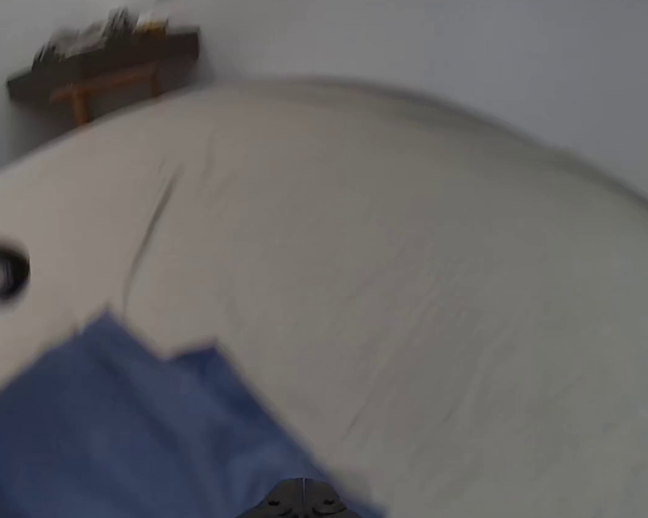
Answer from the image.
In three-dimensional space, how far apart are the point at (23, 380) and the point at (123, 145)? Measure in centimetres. 61.3
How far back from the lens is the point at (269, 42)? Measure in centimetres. 128.1
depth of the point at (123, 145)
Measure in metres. 0.676
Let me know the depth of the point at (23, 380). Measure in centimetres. 21.3
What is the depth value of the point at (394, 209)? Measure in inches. 18.5
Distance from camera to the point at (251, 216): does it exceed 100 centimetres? no
